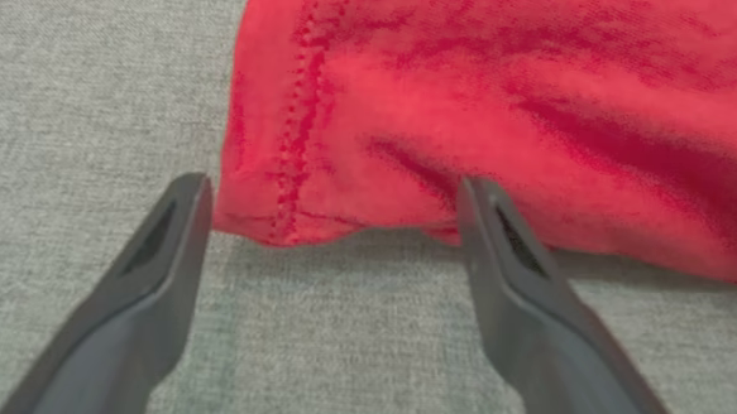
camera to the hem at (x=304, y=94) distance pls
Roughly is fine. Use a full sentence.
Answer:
Looking through the camera, the hem at (x=304, y=94) is about 11cm away.
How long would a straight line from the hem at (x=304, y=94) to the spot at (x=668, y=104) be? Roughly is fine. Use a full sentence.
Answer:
Taking depth into account, the hem at (x=304, y=94) and the spot at (x=668, y=104) are 7cm apart.
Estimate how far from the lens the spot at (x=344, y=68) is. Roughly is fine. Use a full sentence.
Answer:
The camera sees the spot at (x=344, y=68) at a depth of 11cm.
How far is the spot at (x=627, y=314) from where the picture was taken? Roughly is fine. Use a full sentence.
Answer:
Relative to the camera, the spot at (x=627, y=314) sits at a depth of 14cm.
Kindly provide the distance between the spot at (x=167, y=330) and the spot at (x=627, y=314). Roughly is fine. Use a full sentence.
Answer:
As the crow flies, the spot at (x=167, y=330) to the spot at (x=627, y=314) is 10cm.
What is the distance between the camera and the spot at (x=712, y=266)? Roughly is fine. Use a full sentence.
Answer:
The spot at (x=712, y=266) is at a depth of 13cm.
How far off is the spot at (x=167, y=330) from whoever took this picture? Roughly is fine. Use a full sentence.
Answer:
The range from the camera to the spot at (x=167, y=330) is 8cm.
